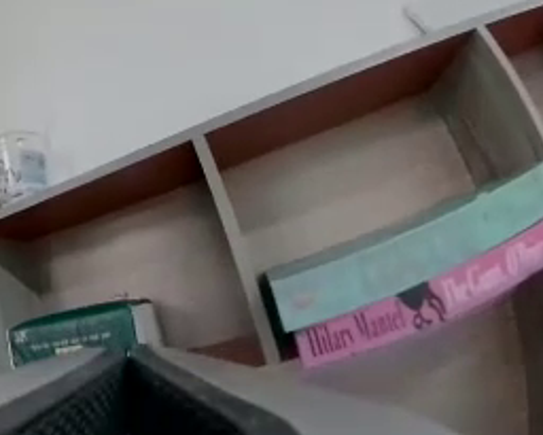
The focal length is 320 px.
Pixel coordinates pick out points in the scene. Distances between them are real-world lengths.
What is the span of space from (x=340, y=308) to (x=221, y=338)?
21.2 cm

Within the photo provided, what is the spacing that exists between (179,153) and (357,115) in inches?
9.01

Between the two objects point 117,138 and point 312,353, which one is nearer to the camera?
point 312,353

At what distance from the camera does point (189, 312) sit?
0.392 meters

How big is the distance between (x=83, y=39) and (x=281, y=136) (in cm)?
40.2

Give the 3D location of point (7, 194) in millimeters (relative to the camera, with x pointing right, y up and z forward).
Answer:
(-329, 26, 312)

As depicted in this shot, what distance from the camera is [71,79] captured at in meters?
0.435

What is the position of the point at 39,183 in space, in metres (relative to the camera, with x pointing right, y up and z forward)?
(-0.302, 0.043, 0.347)

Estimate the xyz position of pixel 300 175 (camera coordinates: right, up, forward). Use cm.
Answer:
(3.5, 5.1, 40.8)

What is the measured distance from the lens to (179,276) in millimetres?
396

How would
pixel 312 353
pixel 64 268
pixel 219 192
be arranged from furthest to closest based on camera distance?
pixel 64 268 → pixel 219 192 → pixel 312 353

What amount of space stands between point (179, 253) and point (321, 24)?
0.385 meters

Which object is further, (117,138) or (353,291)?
(117,138)

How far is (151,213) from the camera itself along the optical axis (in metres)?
0.403

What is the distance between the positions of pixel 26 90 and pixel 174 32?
29.6 centimetres

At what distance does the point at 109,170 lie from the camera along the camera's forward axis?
10.98 inches

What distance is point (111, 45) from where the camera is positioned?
0.444m

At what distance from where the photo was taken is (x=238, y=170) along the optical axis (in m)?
0.403

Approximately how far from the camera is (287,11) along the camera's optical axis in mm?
456

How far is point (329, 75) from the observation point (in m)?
0.292

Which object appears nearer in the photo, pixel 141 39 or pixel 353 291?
pixel 353 291

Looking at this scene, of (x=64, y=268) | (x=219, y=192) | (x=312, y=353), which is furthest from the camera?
(x=64, y=268)

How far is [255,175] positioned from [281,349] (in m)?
0.210
